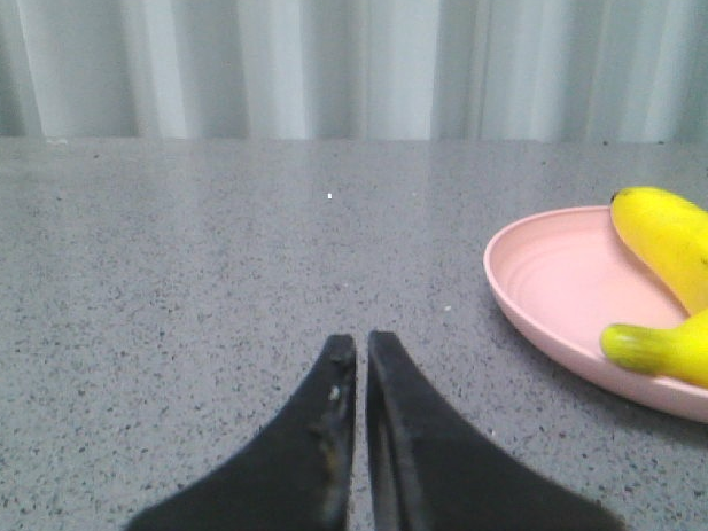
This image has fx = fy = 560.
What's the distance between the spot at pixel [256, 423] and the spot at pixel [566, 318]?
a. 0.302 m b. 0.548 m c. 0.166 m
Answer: c
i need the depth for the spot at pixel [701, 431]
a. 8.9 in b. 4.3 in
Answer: a
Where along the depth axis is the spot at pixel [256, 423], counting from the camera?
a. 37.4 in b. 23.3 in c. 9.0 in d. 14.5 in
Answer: c
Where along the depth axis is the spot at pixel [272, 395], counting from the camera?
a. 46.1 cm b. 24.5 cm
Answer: b
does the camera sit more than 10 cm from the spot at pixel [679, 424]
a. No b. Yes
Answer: b
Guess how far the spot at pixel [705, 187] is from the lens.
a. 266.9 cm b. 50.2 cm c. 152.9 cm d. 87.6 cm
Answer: b
